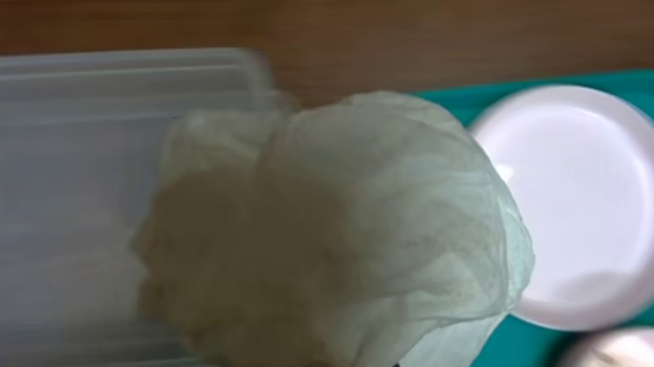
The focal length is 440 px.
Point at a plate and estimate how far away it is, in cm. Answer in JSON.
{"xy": [586, 161], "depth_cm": 35.5}
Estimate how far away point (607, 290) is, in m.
0.343
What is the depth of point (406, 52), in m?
0.362
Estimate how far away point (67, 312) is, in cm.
34.0
